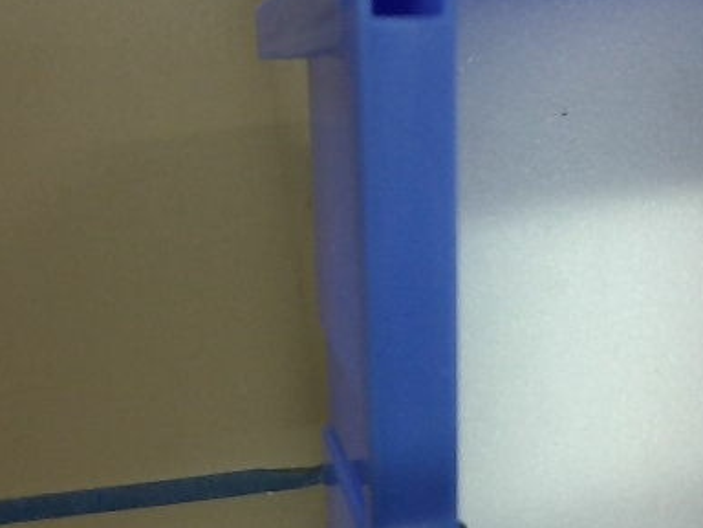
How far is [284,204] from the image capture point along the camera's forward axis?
0.30 metres

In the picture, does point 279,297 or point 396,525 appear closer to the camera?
point 396,525

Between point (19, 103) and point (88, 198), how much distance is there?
40 mm

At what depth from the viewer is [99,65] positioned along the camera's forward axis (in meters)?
0.29

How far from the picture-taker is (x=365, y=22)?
0.10 metres

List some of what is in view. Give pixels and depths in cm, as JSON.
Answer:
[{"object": "blue wall", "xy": [405, 290], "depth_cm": 10.6}]

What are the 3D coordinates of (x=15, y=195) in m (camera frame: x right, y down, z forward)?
(-0.119, -0.024, 0.301)

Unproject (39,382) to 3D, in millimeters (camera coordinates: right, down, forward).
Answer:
(-115, 44, 312)

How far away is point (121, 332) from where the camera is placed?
31.0 cm

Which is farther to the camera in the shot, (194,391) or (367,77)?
(194,391)

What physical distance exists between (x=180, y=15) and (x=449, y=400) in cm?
22.2

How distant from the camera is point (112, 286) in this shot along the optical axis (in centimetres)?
30.7

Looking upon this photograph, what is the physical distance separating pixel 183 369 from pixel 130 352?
0.02m

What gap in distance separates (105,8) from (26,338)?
0.12 meters

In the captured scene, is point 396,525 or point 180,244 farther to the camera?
point 180,244

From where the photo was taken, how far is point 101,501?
32.0 centimetres

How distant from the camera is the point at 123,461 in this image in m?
0.32

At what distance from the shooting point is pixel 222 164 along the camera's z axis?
11.85 inches
